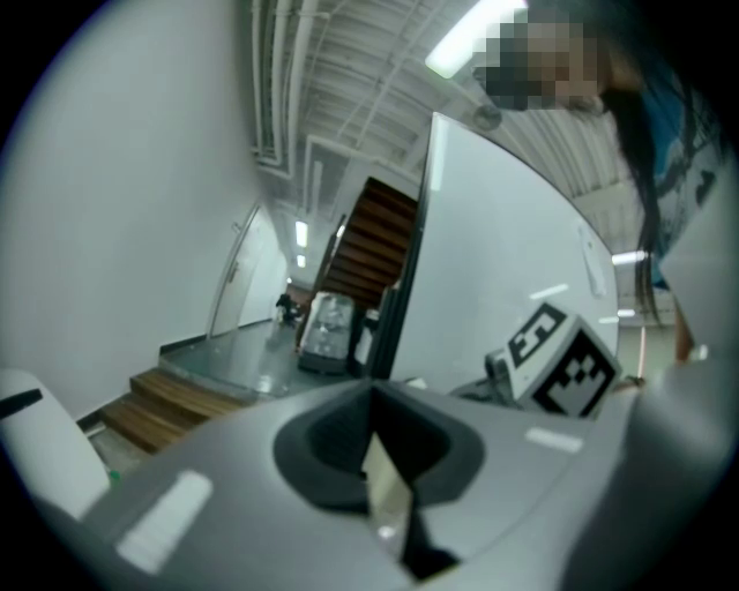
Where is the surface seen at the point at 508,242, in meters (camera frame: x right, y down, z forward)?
(0.311, -0.116, 0.322)

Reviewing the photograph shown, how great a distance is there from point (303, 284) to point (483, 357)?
4.218m

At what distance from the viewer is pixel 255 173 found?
1.671 metres

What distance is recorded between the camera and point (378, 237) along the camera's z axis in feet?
8.045

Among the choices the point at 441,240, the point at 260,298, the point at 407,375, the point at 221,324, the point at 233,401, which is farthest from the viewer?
the point at 260,298

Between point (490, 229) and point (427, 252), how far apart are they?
0.571 ft

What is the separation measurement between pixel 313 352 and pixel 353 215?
1.902 m

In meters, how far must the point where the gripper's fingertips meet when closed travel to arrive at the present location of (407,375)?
0.173

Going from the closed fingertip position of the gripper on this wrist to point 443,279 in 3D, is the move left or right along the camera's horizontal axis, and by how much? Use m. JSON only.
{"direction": "right", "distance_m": 0.122}

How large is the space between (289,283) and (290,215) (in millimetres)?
1881

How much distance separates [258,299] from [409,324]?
3975 millimetres

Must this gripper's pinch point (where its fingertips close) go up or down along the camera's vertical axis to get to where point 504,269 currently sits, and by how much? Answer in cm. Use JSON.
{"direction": "up", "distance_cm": 10.6}

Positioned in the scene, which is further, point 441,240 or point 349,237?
point 349,237

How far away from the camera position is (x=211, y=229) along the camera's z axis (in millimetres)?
1295

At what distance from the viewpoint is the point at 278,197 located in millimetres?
2441

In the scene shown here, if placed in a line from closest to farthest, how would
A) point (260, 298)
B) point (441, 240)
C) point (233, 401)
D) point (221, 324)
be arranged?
point (441, 240) < point (233, 401) < point (221, 324) < point (260, 298)

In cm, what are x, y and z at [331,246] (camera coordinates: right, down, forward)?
(-67.8, -86.6, 301.9)

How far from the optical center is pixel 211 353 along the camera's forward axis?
1443 mm

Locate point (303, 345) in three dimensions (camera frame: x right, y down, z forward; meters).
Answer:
(-0.852, 0.653, 2.099)

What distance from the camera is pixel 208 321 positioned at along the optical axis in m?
1.659

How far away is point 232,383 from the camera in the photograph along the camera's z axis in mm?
1137

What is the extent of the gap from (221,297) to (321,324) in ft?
4.570

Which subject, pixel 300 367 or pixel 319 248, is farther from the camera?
pixel 319 248

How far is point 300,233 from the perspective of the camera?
3399 mm

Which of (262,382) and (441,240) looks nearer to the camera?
(441,240)

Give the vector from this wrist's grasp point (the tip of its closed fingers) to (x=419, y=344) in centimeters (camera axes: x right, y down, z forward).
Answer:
(7.2, 2.7, 15.9)

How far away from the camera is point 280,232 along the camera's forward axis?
3494 mm
